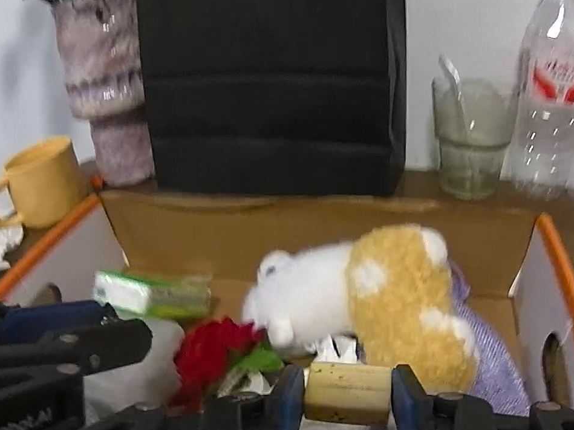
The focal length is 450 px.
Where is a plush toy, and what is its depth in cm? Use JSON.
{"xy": [381, 288], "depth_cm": 22.1}
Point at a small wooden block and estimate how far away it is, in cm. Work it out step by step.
Pixel: (341, 392)
Opposite edges: (345, 422), (350, 364)
Size in pixels = sqrt((350 - 345)^2 + (422 - 364)^2) = 58 px
True size ≈ 1.8 cm
Depth = focal length * true size / size in pixels = 450 * 1.8 / 58 = 14.0 cm
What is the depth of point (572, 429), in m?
0.08
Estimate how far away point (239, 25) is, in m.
0.34
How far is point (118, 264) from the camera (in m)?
0.34
